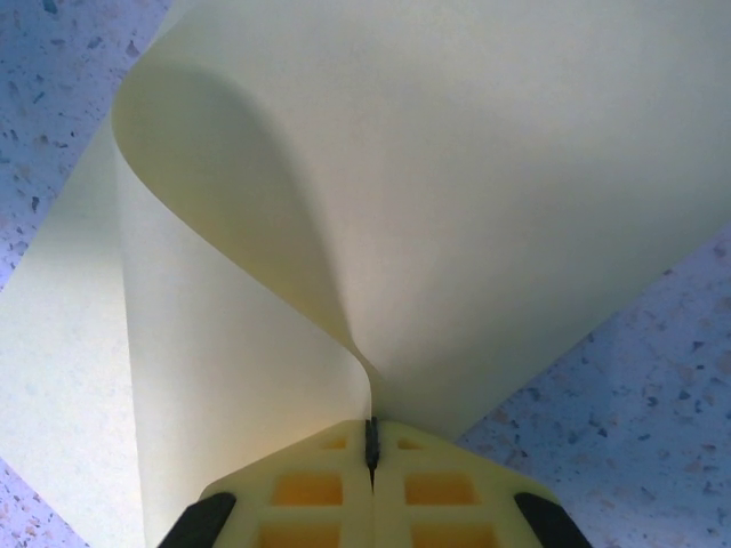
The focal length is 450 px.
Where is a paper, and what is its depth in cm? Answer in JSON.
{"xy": [409, 194], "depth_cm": 8.4}
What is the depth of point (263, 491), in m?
0.064
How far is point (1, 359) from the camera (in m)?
0.115
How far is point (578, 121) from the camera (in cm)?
7.5
